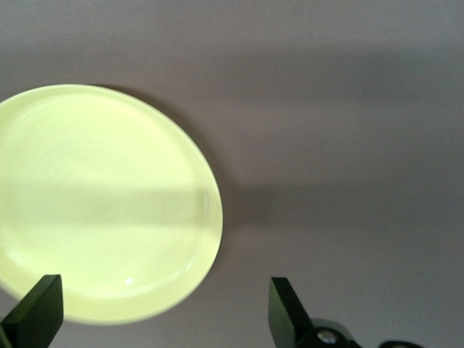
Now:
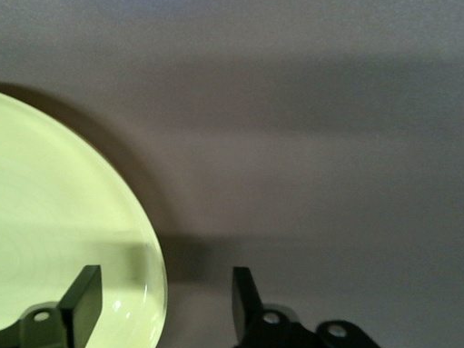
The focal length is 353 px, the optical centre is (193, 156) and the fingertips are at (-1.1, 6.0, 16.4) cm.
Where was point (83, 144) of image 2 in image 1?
[170, 124]
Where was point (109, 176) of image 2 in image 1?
[186, 146]
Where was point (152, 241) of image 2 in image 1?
[213, 190]
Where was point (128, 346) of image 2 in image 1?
[191, 265]
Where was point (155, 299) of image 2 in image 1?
[212, 231]
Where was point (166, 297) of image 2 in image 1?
[221, 229]
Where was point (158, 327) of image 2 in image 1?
[214, 251]
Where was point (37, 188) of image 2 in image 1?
[134, 155]
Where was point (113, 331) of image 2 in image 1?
[181, 254]
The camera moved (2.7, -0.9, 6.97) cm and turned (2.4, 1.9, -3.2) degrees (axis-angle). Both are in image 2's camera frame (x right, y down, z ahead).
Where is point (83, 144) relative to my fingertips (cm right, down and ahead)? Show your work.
Same point in image 1: (170, 124)
Lens distortion: small
Without the rotation = (170, 124) rotated by (-2.4, -1.9, 3.2) degrees = (160, 137)
Disparity in x = 160 - 83 = 77 px
Pixels from centre = 160 - 193 = -33 px
Depth = (focal length * move right - pixels from centre * move ahead) / disparity = (353 * 2.7 - (-33) * 6.97) / 77 = (953.1 - (-230.01)) / 77 = 1183.11 / 77 = 15.4 cm
Right of the camera = (x - centre x) * depth / focal length = (83 - 193) * 15.4 / 353 = -4.8 cm
Down from the camera = (y - centre y) * depth / focal length = (144 - 156) * 15.4 / 353 = -0.5 cm
From the fingertips = (right, down, depth) - fingertips = (-4.8, -0.5, 15.4) - (-1.1, 6.0, 16.4) = (-3.7, -6.5, -1.0) cm
Between the fingers? no
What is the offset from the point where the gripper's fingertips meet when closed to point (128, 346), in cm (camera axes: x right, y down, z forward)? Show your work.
Same point in image 1: (191, 265)
Lens distortion: small
Without the rotation = (191, 265) rotated by (-2.4, -1.9, 3.2) degrees = (173, 281)
Disparity in y = 281 - 346 = -65 px
Pixels from centre = 281 - 156 = 125 px
Depth = (focal length * move down - pixels from centre * move ahead) / disparity = (353 * (-0.9) - 125 * 6.97) / (-65) = (-317.7 - 871.25) / (-65) = -1188.95 / (-65) = 18.3 cm
Right of the camera ≈ -3.4 cm
Down from the camera ≈ 10.0 cm
From the fingertips = (right, down, depth) - fingertips = (-3.4, 10.0, 18.3) - (-1.1, 6.0, 16.4) = (-2.3, 4.0, 1.9) cm
Between the fingers? no
